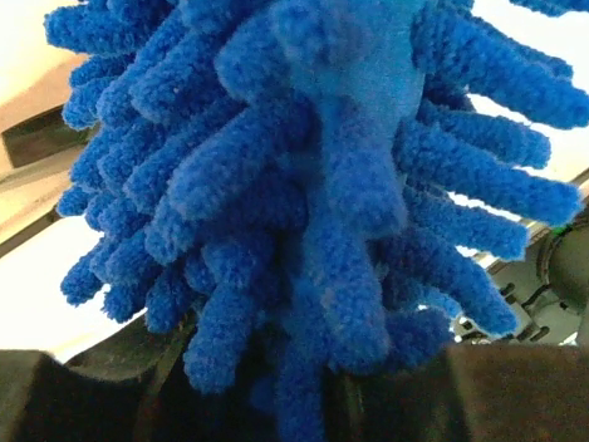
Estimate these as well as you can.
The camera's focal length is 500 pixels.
[request] Where along the depth axis is the point at <529, 281>, counting from the camera (millimetres)?
[reply] 357mm
[request] Between the point at <535, 155> and the point at <413, 239>, what's the distance (millimetres)?
[reply] 31mm
[request] please estimate depth for the point at <376, 63>
Give it in millimetres.
[reply] 73mm
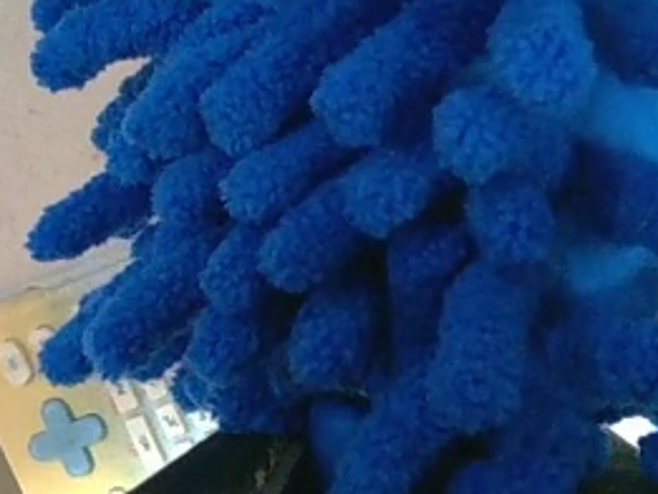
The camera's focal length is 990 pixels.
[request] Where along the depth axis is the point at <513, 13>, counting from the camera (millimetres)?
[reply] 85mm
[request] Between the point at <81, 404> and the point at <545, 212>, what's the distance (millimetres)?
[reply] 200mm
[request] please estimate depth for the point at <550, 34>
Give it in millimetres.
[reply] 82mm
